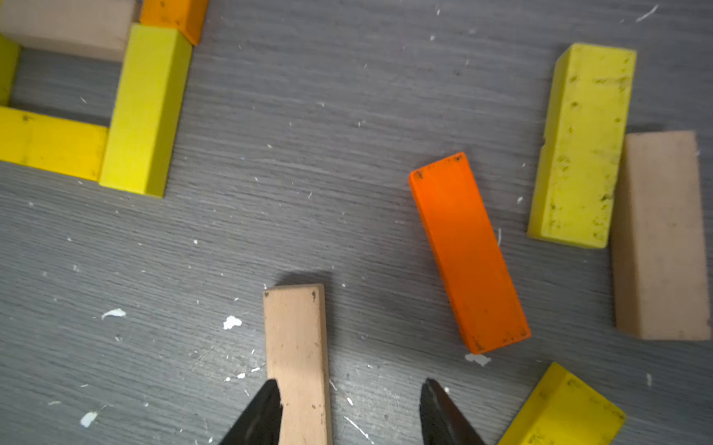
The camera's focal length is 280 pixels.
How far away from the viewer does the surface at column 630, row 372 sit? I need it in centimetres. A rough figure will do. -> 13 centimeters.
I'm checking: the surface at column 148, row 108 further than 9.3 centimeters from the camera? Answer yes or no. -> Yes.
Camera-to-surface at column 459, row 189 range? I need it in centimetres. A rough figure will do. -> 14 centimeters.
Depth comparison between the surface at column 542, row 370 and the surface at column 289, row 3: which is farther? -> The surface at column 289, row 3.
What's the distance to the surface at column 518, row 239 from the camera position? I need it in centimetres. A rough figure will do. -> 15 centimeters.
